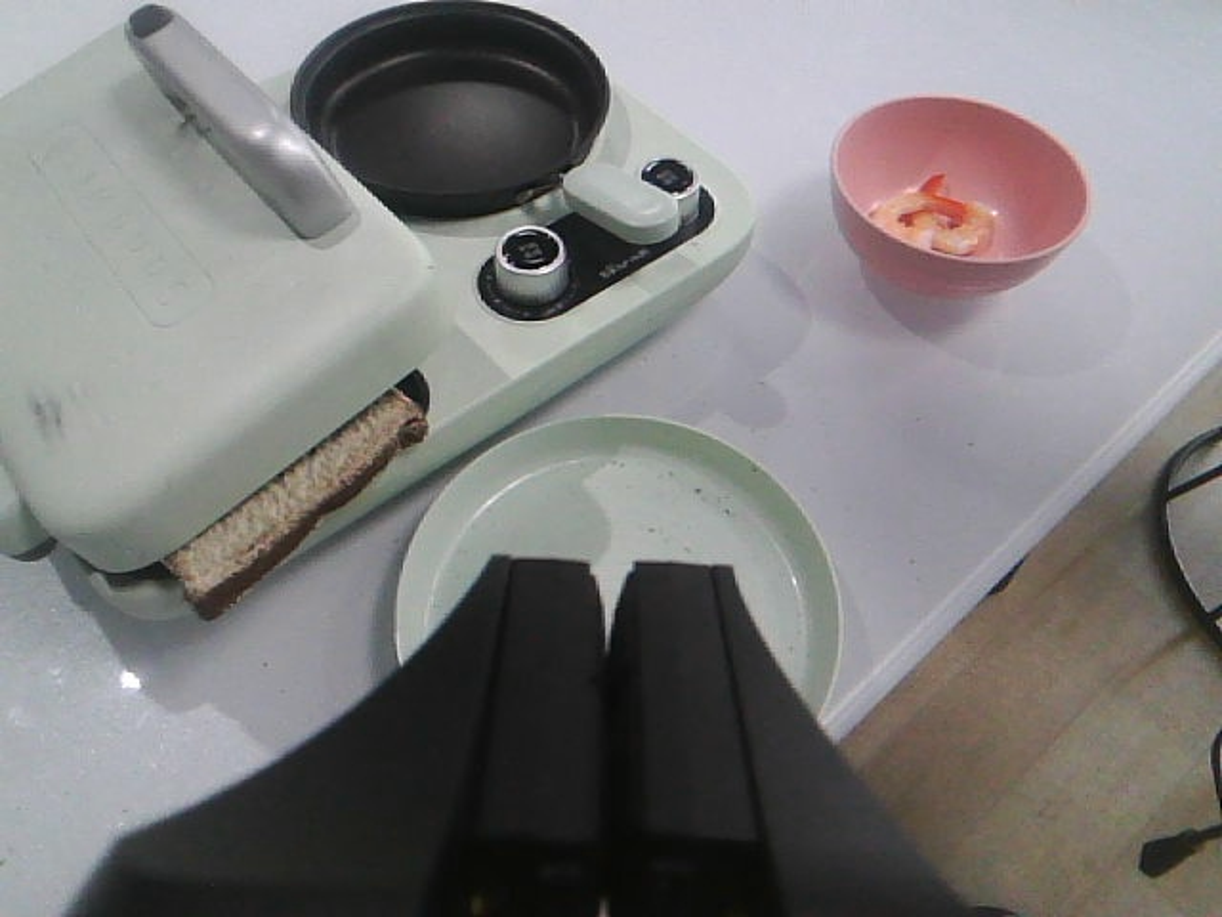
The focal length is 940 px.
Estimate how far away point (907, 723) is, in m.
1.158
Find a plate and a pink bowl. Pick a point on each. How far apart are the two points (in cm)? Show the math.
Plate: at (604, 491), depth ≈ 44.9 cm
Pink bowl: at (999, 161), depth ≈ 55.7 cm
Gap in the image plane ≈ 29.7 cm
Depth gap = 55.7 - 44.9 = 10.8 cm
Straight-line distance = √(gap in the image plane² + depth gap²) = √(29.7² + 10.8²) = 31.6 cm
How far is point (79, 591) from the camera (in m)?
0.409
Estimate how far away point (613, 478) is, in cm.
45.3
